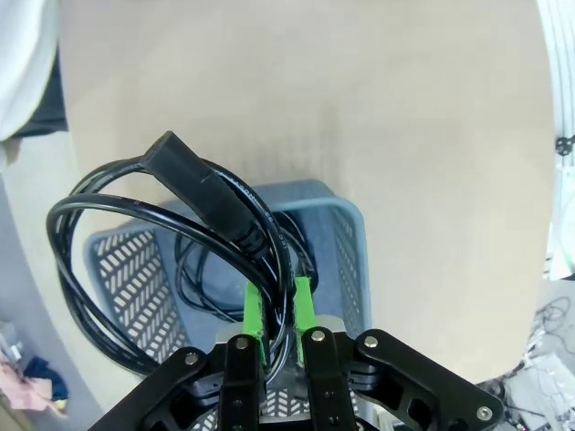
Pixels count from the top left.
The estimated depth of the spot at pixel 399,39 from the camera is 29.9 centimeters.
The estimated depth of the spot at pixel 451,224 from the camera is 35.6 centimeters.
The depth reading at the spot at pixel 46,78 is 31.0 centimeters.
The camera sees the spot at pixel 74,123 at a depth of 32.4 centimeters.
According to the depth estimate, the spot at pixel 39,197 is 128.8 centimeters from the camera.
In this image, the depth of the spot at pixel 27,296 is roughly 147.4 centimeters.
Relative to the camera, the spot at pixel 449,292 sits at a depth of 38.2 centimeters.
